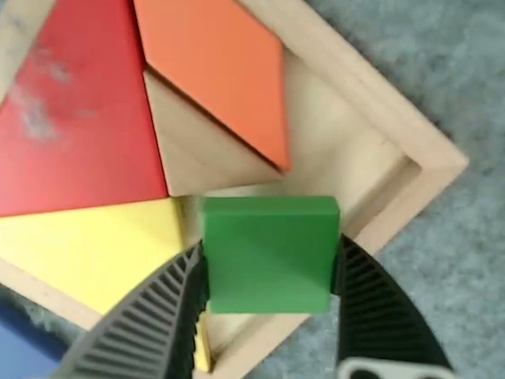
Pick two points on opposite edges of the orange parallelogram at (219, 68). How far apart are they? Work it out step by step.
Actual size ≈ 2.6 cm
Opposite edges: (193, 101), (257, 21)
Apparent size = √((257 − 193)² + (101 − 21)²) = 102 px
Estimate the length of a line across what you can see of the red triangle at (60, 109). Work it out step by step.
Actual size ≈ 5.3 cm
Opposite edges: (50, 14), (71, 208)
Apparent size = √((71 − 50)² + (208 − 14)²) = 195 px
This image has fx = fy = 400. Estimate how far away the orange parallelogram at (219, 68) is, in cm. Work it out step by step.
Distance from the camera = focal length × actual size / apparent size = 400 × 2.6 / 102 = 10.2 cm
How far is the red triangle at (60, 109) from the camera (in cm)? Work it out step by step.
Distance from the camera = focal length × actual size / apparent size = 400 × 5.3 / 195 = 10.9 cm
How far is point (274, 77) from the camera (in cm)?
10.5
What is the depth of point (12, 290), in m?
0.140
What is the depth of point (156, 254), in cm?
12.7
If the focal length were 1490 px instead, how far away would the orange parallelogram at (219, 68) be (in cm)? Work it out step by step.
Distance from the camera = focal length × actual size / apparent size = 1490 × 2.6 / 102 = 38.0 cm
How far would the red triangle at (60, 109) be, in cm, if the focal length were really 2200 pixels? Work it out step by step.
Distance from the camera = focal length × actual size / apparent size = 2200 × 5.3 / 195 = 59.8 cm
